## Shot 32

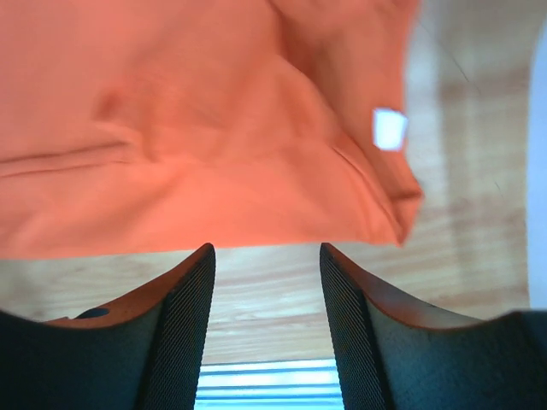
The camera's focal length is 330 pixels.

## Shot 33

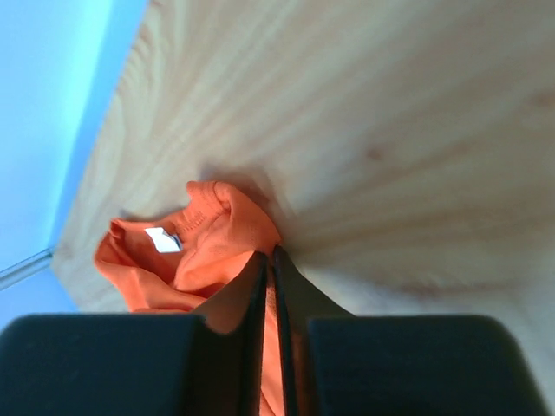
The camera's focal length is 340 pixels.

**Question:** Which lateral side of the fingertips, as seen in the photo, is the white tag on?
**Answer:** left

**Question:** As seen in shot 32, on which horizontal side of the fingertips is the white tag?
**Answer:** right

